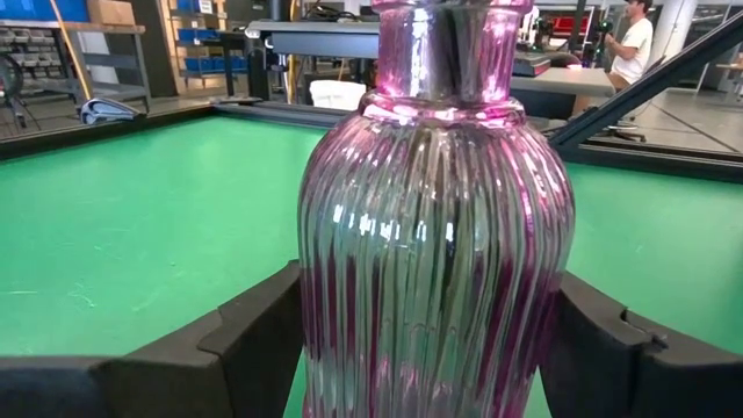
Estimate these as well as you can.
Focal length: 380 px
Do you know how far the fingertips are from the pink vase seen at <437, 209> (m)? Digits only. 0.043
